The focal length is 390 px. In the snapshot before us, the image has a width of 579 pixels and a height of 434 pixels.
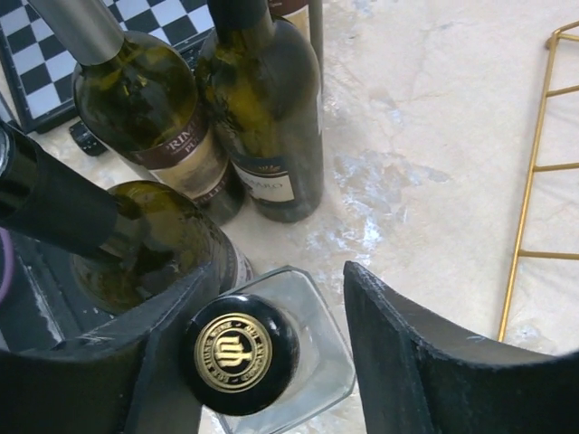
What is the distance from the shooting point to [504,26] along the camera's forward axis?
1.467 feet

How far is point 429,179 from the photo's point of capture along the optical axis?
398 mm

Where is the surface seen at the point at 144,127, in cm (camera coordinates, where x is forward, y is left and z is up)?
(23.1, 8.6, 5.3)

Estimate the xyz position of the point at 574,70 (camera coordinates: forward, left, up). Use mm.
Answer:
(421, -304, 156)

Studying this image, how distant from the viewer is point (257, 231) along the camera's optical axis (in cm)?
39.7

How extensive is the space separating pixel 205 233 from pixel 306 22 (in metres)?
0.20

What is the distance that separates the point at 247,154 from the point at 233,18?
0.09 meters

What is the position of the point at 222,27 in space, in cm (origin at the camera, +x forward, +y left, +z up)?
(18.8, 3.2, 9.1)

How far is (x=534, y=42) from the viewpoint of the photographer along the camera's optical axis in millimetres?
437

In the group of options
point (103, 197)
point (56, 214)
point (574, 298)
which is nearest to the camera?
point (56, 214)

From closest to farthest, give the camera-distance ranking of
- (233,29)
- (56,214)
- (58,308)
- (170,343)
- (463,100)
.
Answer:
(170,343) → (56,214) → (233,29) → (58,308) → (463,100)

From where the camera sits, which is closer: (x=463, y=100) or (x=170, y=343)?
(x=170, y=343)

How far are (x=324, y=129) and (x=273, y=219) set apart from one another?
0.12m

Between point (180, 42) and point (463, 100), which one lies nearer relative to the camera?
point (463, 100)

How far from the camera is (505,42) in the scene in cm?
44.0

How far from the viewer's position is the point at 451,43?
446mm

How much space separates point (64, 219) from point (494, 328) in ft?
1.15

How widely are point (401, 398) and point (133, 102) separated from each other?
205mm

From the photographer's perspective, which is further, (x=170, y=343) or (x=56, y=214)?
(x=56, y=214)

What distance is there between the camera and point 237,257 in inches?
10.59

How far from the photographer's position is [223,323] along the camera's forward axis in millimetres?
98

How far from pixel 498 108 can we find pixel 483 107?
0.01 meters

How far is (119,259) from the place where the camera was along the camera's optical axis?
0.17 meters
